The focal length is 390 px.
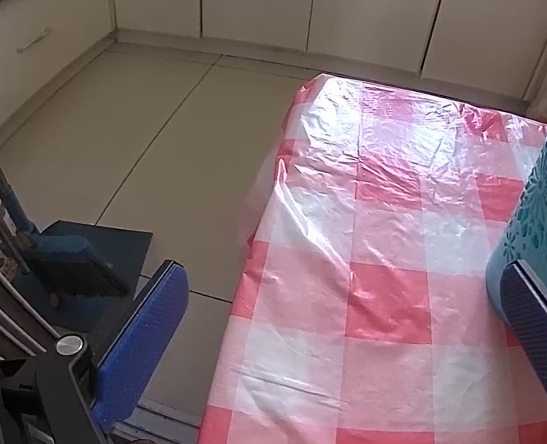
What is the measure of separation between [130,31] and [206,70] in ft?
1.239

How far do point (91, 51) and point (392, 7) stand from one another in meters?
1.036

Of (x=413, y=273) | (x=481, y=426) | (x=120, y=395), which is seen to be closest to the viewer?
(x=120, y=395)

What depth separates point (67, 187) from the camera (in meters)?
0.858

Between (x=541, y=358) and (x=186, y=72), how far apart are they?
4.148ft

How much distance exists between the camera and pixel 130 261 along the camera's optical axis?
0.741 m

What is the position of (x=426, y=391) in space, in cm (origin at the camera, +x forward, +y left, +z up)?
(20.0, -8.4, -10.3)

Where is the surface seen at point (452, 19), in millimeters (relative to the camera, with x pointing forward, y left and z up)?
(911, -503, 574)

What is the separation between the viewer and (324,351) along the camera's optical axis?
0.217 m

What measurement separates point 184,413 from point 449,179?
0.541 metres

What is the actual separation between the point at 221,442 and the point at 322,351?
80mm

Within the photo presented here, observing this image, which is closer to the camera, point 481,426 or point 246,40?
point 481,426

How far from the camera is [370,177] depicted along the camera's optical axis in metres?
0.307

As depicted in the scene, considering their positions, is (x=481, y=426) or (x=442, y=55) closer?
(x=481, y=426)

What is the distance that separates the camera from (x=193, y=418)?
1.881 ft

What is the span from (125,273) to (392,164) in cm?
58.5

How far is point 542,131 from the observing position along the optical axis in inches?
14.11

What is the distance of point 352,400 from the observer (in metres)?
0.198

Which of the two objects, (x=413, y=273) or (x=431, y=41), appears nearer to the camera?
(x=413, y=273)

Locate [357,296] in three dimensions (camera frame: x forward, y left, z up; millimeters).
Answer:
(241, -52, -49)

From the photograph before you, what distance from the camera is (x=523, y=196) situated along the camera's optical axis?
7.80 inches

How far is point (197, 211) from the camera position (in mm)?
840

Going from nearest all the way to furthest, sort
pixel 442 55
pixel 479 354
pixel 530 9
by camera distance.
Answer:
1. pixel 479 354
2. pixel 530 9
3. pixel 442 55
